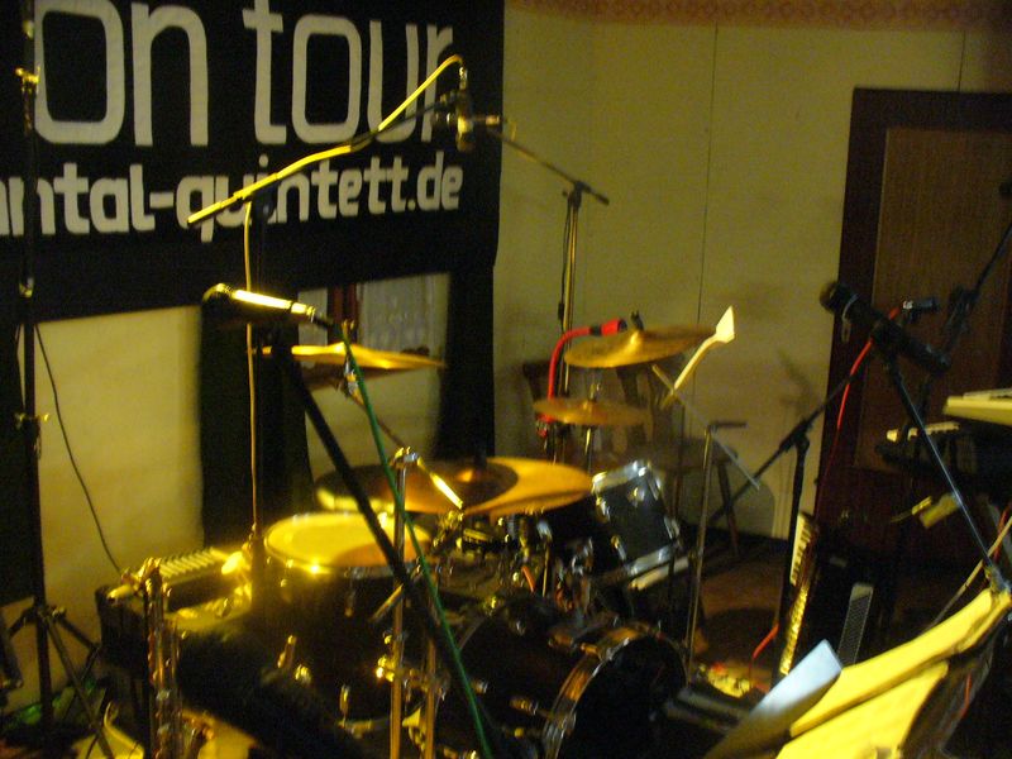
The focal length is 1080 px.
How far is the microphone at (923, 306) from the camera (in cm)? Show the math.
Opposite edges: (901, 309), (939, 304)
Physical span across the line of sight ~ 10.7 cm
Span in the image = sqrt((939 - 901)**2 + (309 - 304)**2) = 38 px
Depth = focal length * physical span / span in the image = 1080 * 10.7 / 38 = 304.1 cm
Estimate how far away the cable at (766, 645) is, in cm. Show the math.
Opposite edges: (780, 626), (751, 664)
Physical span across the line of sight ~ 14.2 cm
Span in the image = sqrt((780 - 751)**2 + (664 - 626)**2) = 48 px
Depth = focal length * physical span / span in the image = 1080 * 14.2 / 48 = 319.5 cm
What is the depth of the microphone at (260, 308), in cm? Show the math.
Opposite edges: (201, 297), (314, 323)
Physical span across the line of sight ~ 17.4 cm
Span in the image = sqrt((314 - 201)**2 + (323 - 297)**2) = 116 px
Depth = focal length * physical span / span in the image = 1080 * 17.4 / 116 = 162.0 cm
